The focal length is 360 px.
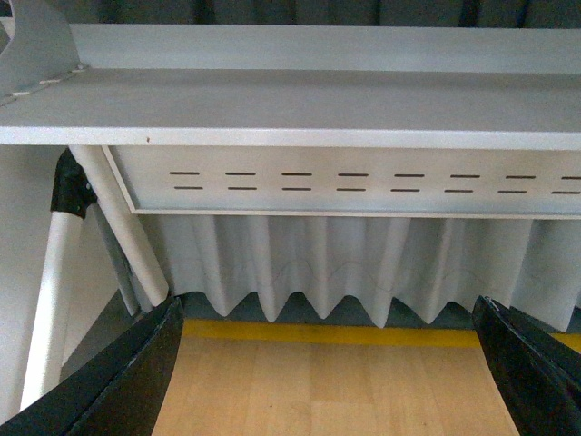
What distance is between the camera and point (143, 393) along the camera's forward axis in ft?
0.261

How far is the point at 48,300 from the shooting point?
47.4cm

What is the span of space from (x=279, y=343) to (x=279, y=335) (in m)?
0.022

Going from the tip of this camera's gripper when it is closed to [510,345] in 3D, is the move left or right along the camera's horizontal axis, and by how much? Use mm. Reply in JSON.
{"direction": "right", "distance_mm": 42}

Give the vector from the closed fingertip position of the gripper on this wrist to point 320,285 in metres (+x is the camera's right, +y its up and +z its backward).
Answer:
(0.054, -0.107, -0.645)

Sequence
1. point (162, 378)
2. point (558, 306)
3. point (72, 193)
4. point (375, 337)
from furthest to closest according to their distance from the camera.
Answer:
point (375, 337) → point (558, 306) → point (72, 193) → point (162, 378)

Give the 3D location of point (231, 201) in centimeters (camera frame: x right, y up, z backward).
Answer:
(-9.3, 3.5, -58.3)

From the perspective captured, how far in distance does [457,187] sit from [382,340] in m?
0.388

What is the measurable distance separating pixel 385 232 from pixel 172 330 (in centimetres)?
66.4

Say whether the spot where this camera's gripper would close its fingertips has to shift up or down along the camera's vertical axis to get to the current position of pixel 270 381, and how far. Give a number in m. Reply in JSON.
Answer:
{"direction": "down", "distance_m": 0.293}

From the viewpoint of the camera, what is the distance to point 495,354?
0.089m

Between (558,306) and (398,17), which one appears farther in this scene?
(558,306)

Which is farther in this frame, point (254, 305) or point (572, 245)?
point (254, 305)

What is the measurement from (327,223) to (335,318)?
249 millimetres

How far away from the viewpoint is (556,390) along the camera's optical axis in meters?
0.072

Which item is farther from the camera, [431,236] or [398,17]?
[431,236]

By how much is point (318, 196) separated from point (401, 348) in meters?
0.410

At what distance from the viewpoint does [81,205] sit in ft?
1.732

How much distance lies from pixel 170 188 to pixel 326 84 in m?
0.280

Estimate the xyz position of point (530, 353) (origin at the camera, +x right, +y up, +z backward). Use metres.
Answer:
(0.052, -0.028, -0.077)

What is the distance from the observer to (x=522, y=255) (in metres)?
0.674

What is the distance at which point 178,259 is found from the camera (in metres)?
0.728

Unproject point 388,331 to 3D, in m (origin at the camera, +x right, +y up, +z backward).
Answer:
(0.218, -0.242, -0.804)

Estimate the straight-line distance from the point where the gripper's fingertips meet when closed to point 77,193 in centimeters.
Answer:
52.2

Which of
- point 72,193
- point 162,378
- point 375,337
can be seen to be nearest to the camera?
point 162,378

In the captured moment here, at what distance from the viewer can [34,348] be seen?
0.457m

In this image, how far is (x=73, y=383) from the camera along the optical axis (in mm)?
68
